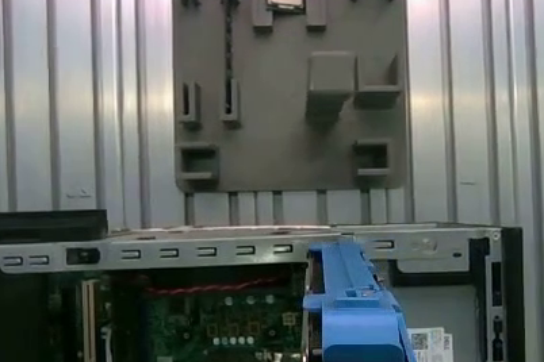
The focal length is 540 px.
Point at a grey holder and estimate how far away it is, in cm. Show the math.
Position in the image: (290, 37)
Opposite edges: (174, 70), (404, 66)
Apparent size = √((404 − 174)² + (70 − 66)²) = 230 px
Physical size ≈ 20.3 cm
Distance = focal length × physical size ÷ apparent size = 540 × 20.3 ÷ 230 = 47.7 cm
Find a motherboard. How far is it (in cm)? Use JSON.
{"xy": [164, 359], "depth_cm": 46.6}
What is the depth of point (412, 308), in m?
0.33
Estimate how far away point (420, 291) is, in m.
0.33
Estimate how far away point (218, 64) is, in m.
0.48
